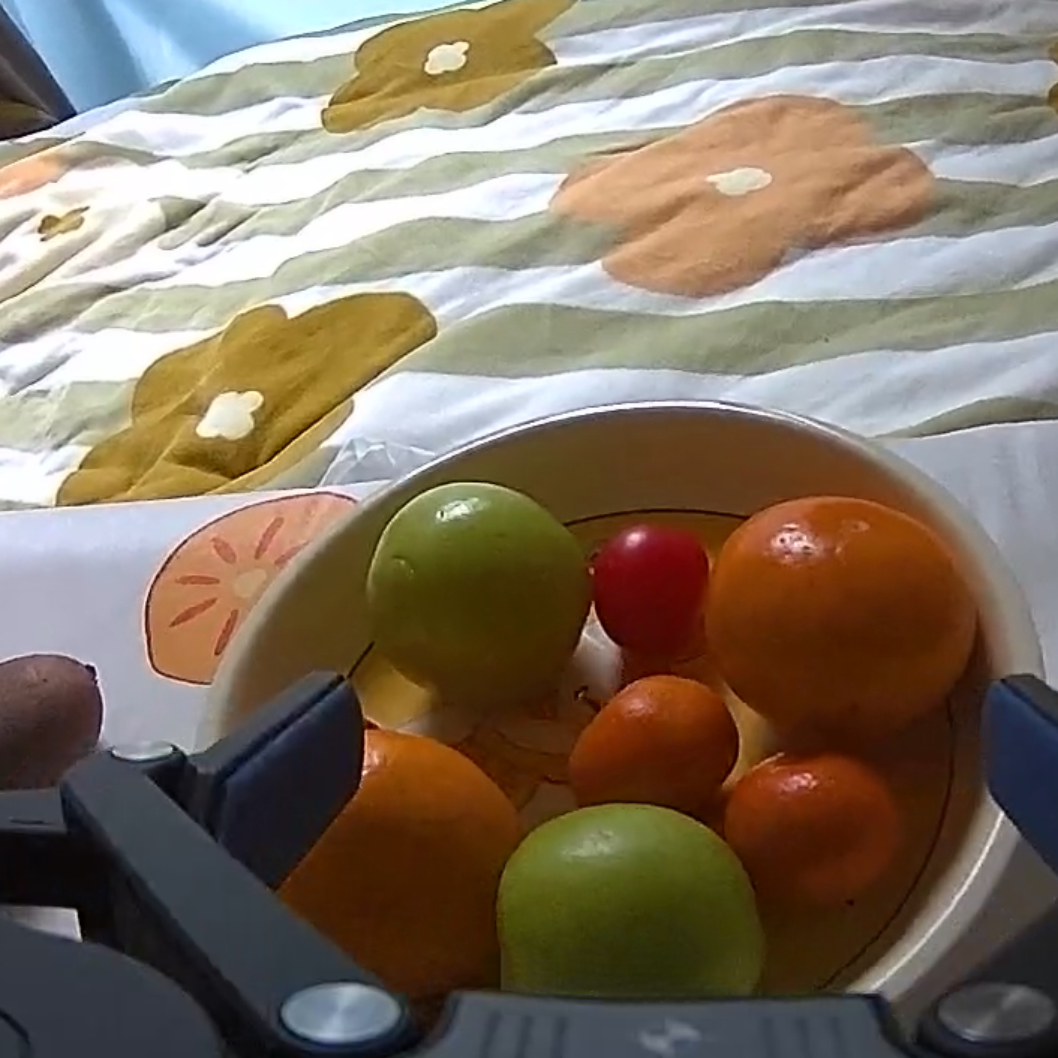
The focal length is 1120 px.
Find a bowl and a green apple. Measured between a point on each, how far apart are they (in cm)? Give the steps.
Bowl: at (705, 468), depth ≈ 32.1 cm
Green apple: at (480, 589), depth ≈ 26.6 cm
Gap in the image plane ≈ 6.2 cm
Depth gap = 32.1 - 26.6 = 5.5 cm
Total distance = sqrt(gap in the image plane^2 + depth gap^2) = sqrt(6.2^2 + 5.5^2) = 8.3 cm
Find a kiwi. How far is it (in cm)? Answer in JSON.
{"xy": [14, 724], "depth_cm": 27.6}
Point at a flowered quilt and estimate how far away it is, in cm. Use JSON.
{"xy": [913, 183], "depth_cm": 82.1}
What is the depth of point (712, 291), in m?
0.761
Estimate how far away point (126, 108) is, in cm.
127.8
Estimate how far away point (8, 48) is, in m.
1.513
